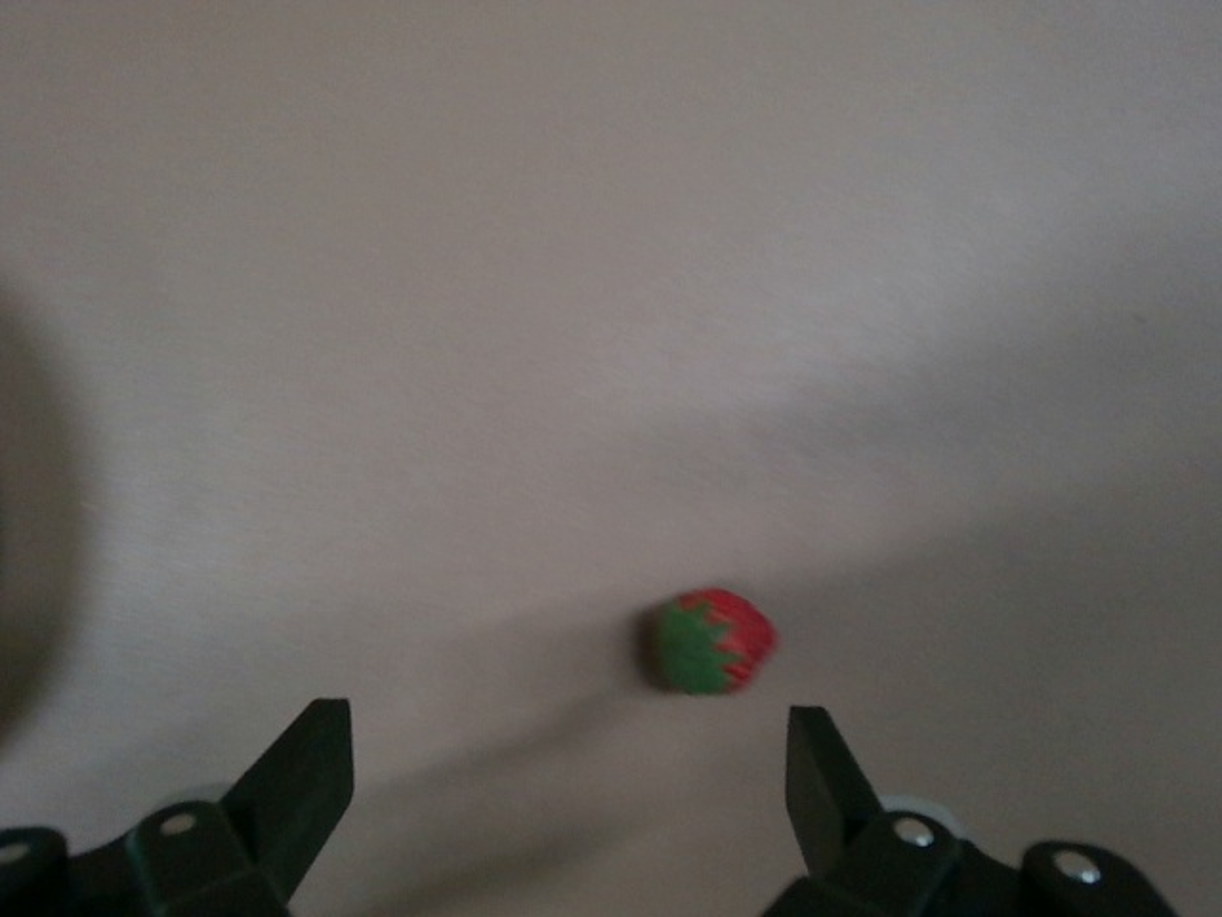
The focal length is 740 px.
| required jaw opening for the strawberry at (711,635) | 3.7 centimetres |
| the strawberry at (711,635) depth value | 21.5 centimetres |
